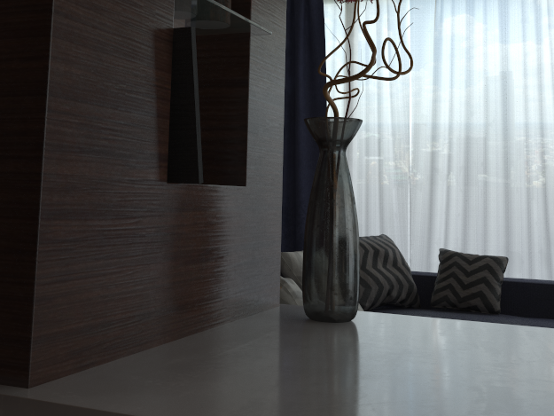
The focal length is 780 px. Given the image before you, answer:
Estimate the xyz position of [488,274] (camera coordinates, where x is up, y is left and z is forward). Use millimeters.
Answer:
(-378, -1235, 4749)

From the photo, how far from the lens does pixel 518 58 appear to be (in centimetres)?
543

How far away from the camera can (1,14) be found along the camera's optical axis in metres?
0.86

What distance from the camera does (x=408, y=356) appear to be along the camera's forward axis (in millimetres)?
1090

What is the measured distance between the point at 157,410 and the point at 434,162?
4.96 meters

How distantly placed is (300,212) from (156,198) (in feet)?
15.8

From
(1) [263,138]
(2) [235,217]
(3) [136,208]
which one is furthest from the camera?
(1) [263,138]

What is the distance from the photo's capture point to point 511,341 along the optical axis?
1.24 meters

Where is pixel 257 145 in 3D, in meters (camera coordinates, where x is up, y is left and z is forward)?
(0.11, 0.03, 1.39)

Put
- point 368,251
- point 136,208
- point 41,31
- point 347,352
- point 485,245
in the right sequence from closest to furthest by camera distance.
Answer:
point 41,31
point 136,208
point 347,352
point 368,251
point 485,245

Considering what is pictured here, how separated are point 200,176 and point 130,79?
7.5 inches

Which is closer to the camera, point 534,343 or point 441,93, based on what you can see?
point 534,343

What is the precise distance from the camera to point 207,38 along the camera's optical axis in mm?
1373

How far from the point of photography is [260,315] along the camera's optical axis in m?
1.39

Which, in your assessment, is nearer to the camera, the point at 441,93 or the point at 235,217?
the point at 235,217

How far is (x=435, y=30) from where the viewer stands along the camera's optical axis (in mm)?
5534

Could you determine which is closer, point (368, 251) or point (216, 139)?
point (216, 139)

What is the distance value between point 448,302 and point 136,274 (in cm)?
392

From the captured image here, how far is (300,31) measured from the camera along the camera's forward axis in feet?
19.2

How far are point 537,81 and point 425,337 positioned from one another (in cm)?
449

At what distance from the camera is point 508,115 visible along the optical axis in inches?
212

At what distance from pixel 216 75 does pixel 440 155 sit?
14.5 feet

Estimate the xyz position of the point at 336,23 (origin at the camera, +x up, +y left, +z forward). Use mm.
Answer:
(1395, -456, 5854)
